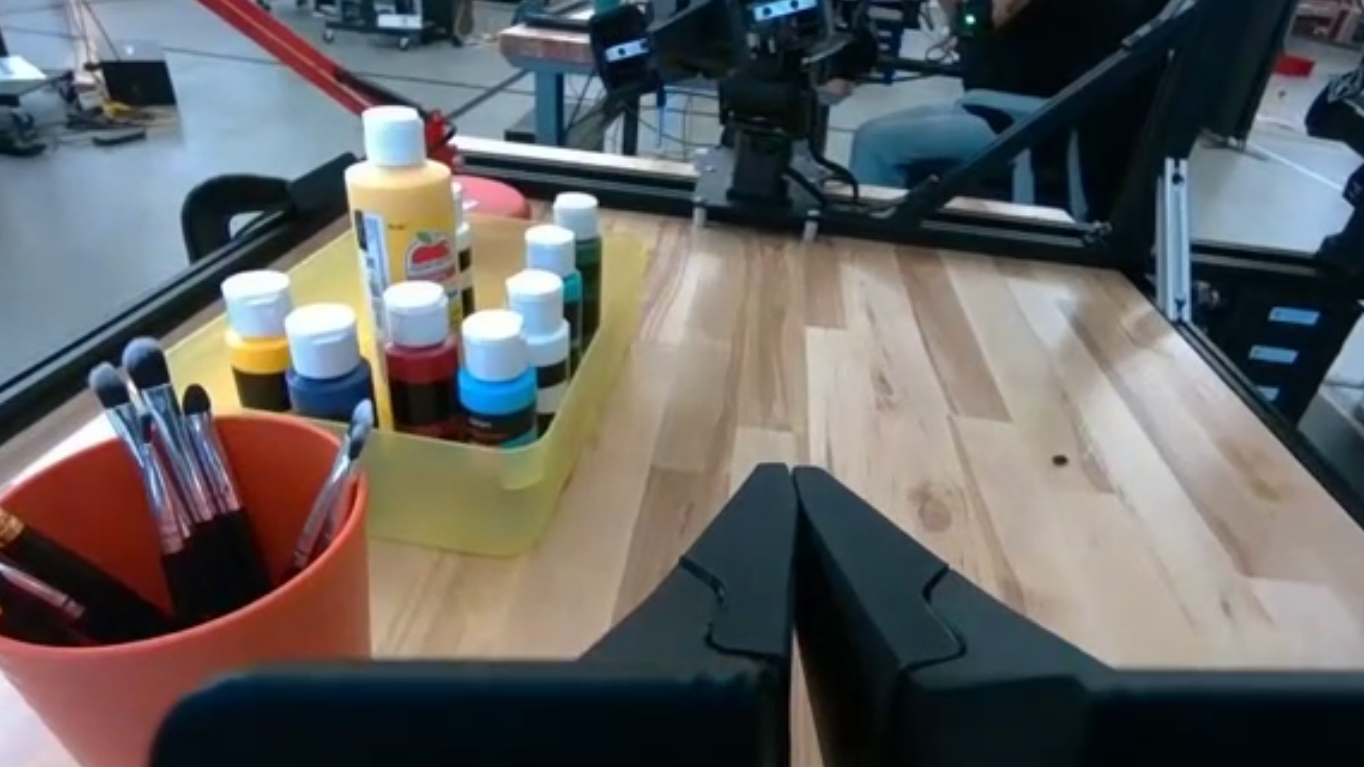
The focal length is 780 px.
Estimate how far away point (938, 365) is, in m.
0.556
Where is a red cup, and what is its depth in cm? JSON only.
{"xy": [99, 689], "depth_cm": 16.0}
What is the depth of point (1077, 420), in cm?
51.0
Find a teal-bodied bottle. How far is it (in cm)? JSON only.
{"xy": [552, 240], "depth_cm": 42.1}
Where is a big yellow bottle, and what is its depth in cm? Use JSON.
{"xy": [396, 183], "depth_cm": 36.1}
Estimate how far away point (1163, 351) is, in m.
0.614
